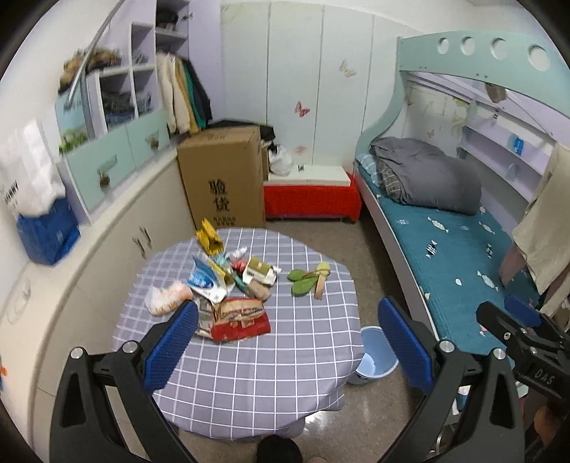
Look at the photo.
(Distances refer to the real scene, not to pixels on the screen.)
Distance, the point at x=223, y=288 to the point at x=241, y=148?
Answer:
830 millimetres.
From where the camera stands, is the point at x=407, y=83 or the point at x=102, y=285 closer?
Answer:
The point at x=102, y=285.
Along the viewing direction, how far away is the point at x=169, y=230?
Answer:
1085 millimetres.
